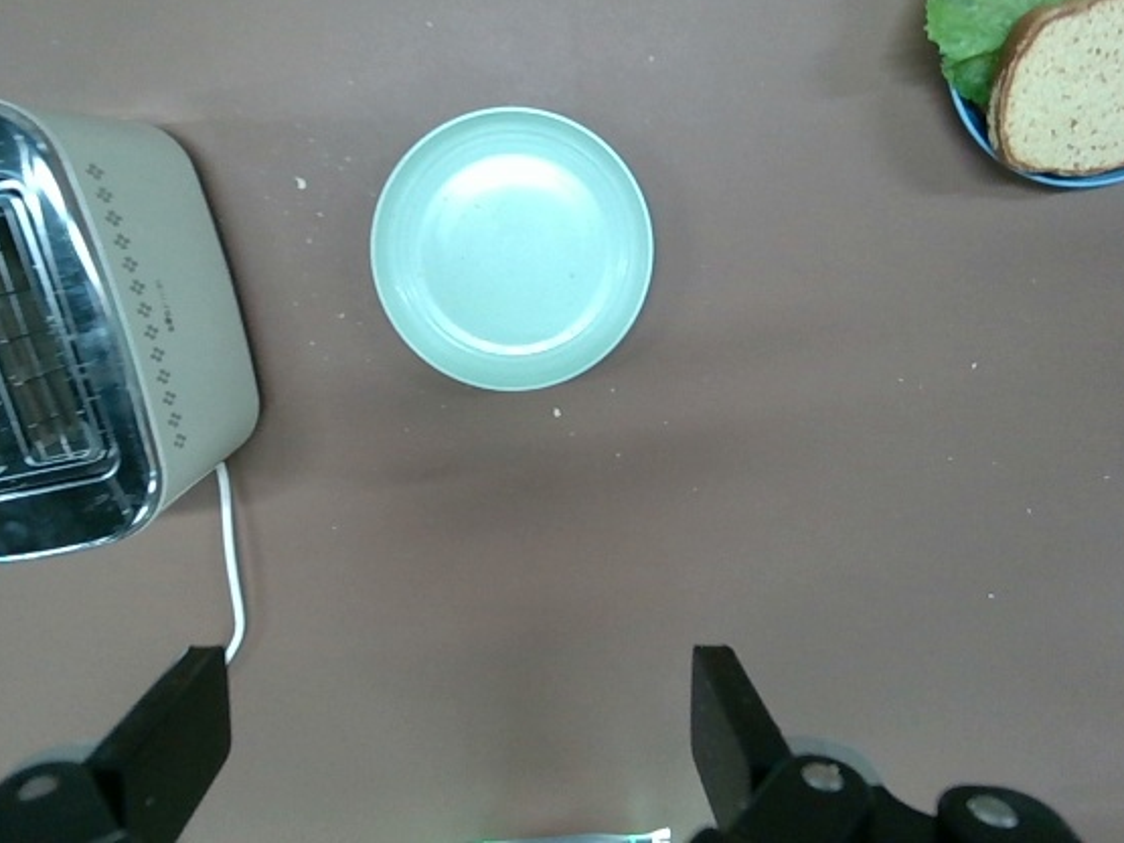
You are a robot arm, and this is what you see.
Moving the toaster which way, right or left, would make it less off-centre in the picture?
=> Right.
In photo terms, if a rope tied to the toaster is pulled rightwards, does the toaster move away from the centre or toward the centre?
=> Toward the centre.
